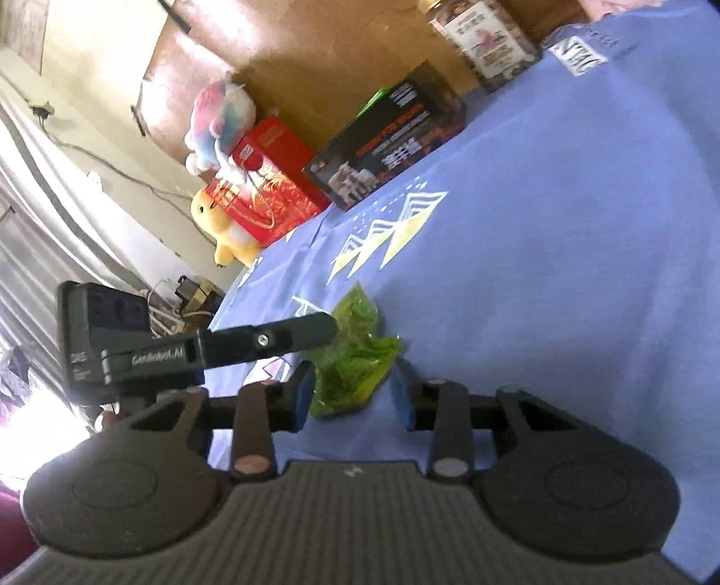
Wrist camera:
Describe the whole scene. A dark gripper reaches over a table covered with a blue cloth, with a small crinkled green item near its jaws. Further back on the table are two plush toys, a shiny red bag or box, a dark printed box and a jar. The view is tilted, with pale walls, hanging cables and a grey curtain on the left.
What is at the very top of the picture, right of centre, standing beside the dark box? It is a clear jar with a pale label and dark contents.
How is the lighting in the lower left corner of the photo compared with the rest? It is very bright and washed out there, while the rest of the scene is more moderately lit.
Tell me the distance from the viewpoint to point [63, 247]. In metres, please. Tell me briefly. 1.052 metres or so.
Quick one: depth of the point at pixel [266, 179]? In metres, please. Tell me briefly. Close to 0.572 metres.
